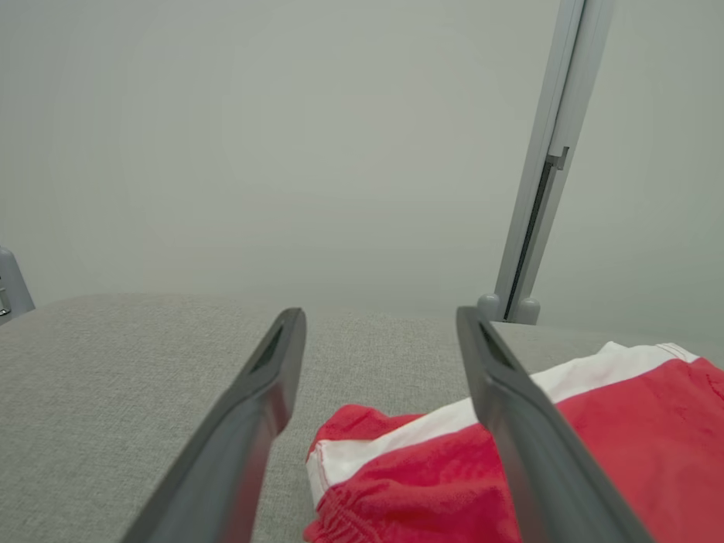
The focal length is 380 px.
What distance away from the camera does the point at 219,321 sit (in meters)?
0.36

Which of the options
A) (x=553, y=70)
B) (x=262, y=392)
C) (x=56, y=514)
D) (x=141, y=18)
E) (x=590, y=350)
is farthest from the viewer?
(x=141, y=18)

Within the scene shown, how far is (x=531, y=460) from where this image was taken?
6.2cm

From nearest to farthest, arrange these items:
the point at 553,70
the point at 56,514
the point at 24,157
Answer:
1. the point at 56,514
2. the point at 553,70
3. the point at 24,157

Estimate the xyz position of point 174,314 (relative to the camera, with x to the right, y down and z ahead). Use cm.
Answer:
(-18.0, 4.2, 37.7)

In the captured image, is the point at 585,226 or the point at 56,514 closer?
the point at 56,514

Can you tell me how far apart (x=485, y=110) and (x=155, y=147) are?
1.764 feet

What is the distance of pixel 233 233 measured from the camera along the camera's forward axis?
715 mm

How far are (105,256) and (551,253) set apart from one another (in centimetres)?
84.2

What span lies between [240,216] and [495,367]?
0.68m

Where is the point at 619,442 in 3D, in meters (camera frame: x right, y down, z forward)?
(0.152, 0.101, 0.205)

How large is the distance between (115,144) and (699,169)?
950mm

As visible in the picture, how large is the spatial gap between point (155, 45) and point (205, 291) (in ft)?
1.38

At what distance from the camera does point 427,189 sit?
63.5cm

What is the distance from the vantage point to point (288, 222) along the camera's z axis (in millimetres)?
691

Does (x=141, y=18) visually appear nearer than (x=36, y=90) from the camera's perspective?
Yes

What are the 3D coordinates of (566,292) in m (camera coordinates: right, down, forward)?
(0.380, 0.039, 0.675)

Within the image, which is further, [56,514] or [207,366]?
[207,366]

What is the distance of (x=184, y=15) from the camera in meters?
0.57

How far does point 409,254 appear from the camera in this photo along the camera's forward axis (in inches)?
27.09

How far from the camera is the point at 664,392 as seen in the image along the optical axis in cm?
23.8

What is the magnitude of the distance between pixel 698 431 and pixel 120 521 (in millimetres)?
328

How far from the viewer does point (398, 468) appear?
148 mm
